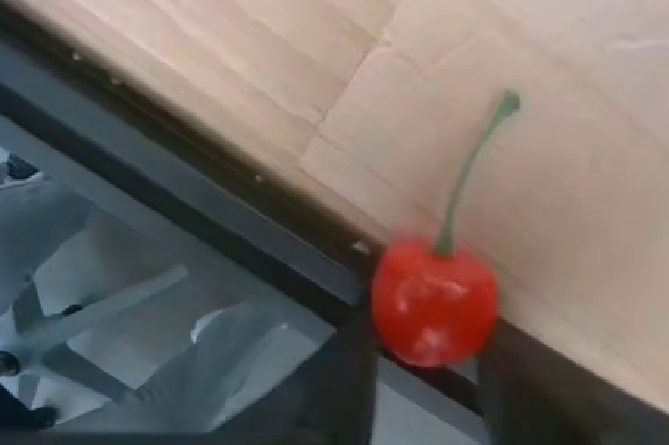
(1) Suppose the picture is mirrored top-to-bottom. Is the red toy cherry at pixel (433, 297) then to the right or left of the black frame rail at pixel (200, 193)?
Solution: right
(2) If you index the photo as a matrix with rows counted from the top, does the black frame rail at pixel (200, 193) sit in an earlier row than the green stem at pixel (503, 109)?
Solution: no
